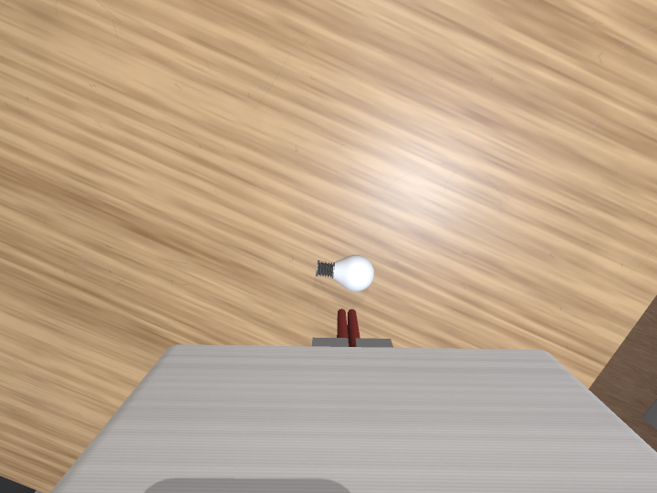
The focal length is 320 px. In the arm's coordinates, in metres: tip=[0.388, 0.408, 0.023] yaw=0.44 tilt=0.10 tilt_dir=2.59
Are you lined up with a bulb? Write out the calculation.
Bulb: pixel (349, 272)
Going straight down, the gripper lands at: (346, 282)
Gap right in the image: about 0.001 m
Gap up in the image: about 0.015 m
Image right, in the arm's axes = (cos(yaw), sin(yaw)) = (cos(0.44), sin(0.44)) = (0.905, 0.426)
Image up, in the arm's axes = (-sin(yaw), cos(yaw)) = (-0.426, 0.905)
Move = gap right * image right + gap up * image up = 0.001 * (0.905, 0.426) + 0.015 * (-0.426, 0.905) = (-0.005, 0.014) m
New position = tip + move = (0.388, 0.408) + (-0.005, 0.014) = (0.383, 0.422) m
Length of the move = sqrt((-0.005)^2 + 0.014^2) = 0.015 m
Lined up (within 0.02 m)? 0.015 < 0.02, so yes
